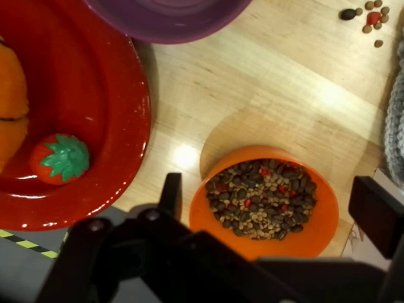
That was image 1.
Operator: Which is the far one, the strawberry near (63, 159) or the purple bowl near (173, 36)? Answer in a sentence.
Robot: The more distant is the strawberry.
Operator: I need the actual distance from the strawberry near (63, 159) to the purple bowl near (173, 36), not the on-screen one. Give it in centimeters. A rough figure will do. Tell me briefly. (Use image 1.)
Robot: Around 14 centimeters, point to point.
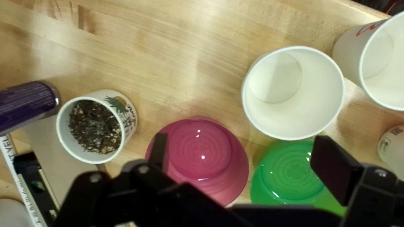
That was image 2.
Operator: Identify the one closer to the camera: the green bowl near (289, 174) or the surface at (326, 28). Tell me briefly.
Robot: The surface at (326, 28), I think.
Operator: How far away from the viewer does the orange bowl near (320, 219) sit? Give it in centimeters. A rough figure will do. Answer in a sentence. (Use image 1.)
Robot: It's roughly 26 centimeters from the lens.
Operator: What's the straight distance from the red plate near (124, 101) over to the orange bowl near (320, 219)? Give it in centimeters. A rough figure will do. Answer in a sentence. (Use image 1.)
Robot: I'd say 19 centimeters.
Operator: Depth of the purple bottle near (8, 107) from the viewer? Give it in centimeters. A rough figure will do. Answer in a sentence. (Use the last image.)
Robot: The depth is 28 centimeters.
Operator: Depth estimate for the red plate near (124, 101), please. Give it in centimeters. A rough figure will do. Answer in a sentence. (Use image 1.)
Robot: That's 25 centimeters.
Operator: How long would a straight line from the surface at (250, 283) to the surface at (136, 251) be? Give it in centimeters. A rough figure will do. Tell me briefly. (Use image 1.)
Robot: Approximately 5 centimeters.
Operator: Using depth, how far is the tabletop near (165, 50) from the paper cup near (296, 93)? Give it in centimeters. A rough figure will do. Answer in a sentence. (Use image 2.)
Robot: That's roughly 16 centimeters.
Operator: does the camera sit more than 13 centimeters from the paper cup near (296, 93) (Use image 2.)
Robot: yep
